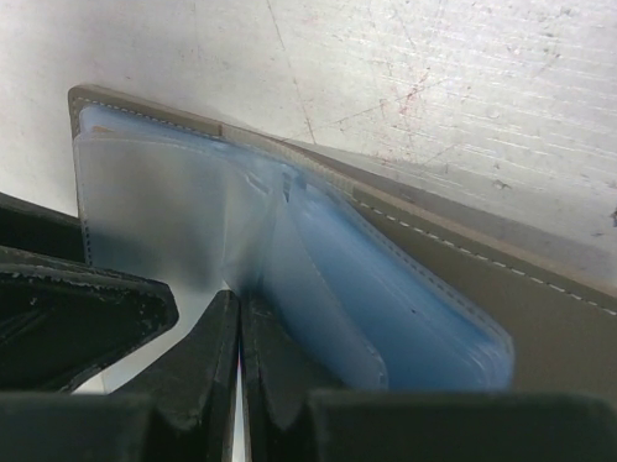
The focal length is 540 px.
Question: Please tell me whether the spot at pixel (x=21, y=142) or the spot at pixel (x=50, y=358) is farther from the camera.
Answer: The spot at pixel (x=21, y=142)

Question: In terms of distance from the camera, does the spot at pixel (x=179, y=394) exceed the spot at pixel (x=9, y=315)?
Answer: No

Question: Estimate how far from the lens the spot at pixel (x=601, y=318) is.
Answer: 9.9 centimetres

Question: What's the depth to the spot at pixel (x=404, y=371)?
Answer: 11.2 centimetres

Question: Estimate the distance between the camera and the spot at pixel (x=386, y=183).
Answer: 11.6 centimetres

